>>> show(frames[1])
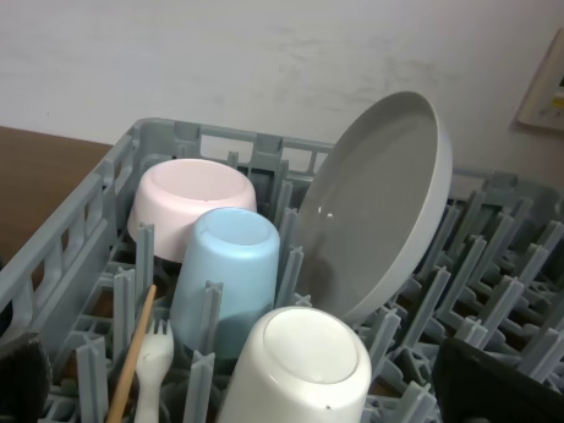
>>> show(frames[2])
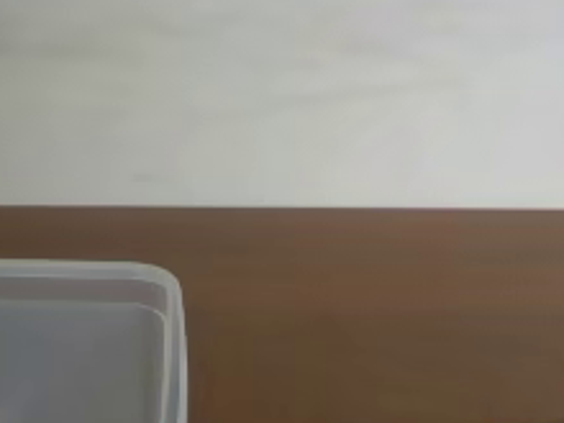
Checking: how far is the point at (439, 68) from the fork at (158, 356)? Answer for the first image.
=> Approximately 0.516 m.
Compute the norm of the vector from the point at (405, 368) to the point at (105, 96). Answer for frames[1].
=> The distance is about 0.529 m.
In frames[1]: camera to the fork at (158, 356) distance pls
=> Roughly 0.242 m from the viewpoint.
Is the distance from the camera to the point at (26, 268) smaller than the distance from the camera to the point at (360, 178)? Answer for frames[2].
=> yes
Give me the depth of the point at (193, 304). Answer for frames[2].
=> The camera is 0.496 m from the point at (193, 304).
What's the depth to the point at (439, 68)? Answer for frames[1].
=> Approximately 0.561 m.
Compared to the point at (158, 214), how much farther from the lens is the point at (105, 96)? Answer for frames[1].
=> Close to 0.271 m.
